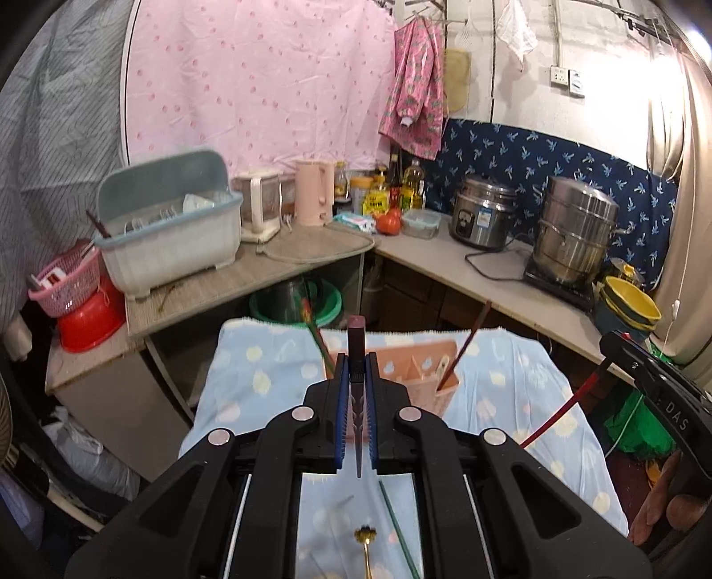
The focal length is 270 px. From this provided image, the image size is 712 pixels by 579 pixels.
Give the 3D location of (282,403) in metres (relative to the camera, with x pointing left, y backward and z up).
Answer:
(0.127, -0.427, -0.194)

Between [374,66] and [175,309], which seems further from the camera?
[374,66]

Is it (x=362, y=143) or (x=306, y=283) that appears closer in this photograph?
(x=306, y=283)

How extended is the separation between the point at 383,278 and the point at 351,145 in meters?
0.656

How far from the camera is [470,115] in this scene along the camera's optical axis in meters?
1.115

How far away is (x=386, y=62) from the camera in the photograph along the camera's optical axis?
1012 millimetres

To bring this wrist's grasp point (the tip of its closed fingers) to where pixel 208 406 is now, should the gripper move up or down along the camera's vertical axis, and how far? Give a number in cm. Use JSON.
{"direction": "down", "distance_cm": 16.8}

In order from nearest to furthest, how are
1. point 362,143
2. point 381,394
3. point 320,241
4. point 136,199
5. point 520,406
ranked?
point 381,394, point 520,406, point 136,199, point 320,241, point 362,143

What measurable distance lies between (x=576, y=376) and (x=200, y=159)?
133.2 centimetres

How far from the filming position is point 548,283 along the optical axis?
2.392 ft

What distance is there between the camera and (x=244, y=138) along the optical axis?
0.784 m

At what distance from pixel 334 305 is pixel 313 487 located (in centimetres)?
72.6

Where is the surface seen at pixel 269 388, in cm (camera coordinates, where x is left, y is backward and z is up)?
(15.5, -44.6, -17.5)

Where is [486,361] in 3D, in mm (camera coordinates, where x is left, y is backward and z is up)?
(-272, -515, -152)

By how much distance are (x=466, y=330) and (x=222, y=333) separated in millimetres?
760

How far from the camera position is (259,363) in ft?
1.583

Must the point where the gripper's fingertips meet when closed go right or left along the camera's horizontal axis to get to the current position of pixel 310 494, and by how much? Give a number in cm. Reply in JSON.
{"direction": "left", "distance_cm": 6.3}

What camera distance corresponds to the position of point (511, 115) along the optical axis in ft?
3.168

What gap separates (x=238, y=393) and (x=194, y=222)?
408mm

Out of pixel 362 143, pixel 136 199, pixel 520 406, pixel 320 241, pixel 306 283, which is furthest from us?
pixel 362 143

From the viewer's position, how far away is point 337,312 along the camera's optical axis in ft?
3.148

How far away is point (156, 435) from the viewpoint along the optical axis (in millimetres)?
609

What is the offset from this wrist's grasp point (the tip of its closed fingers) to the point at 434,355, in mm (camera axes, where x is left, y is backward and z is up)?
(-115, -257, -64)

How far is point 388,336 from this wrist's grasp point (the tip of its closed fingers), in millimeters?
474

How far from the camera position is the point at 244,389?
429 millimetres

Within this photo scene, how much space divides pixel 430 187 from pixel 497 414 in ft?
4.169

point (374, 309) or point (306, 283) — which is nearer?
point (306, 283)
